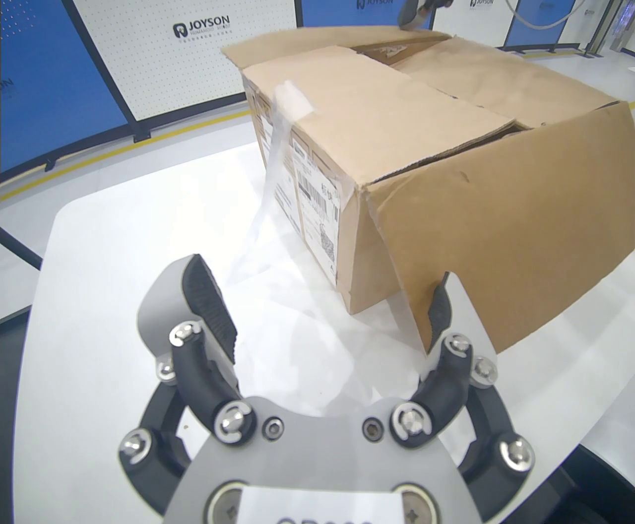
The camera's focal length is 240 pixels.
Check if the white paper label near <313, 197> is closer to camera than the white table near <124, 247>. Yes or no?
yes
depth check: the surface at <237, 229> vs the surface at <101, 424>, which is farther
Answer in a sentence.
Between the surface at <237, 229> and the surface at <101, 424>, the greater distance from the camera belongs to the surface at <237, 229>.
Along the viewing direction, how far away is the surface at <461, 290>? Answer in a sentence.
The surface at <461, 290> sits 0.107 metres from the camera.
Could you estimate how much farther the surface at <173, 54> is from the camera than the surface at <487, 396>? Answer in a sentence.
The depth of the surface at <173, 54> exceeds that of the surface at <487, 396> by 1.578 metres.
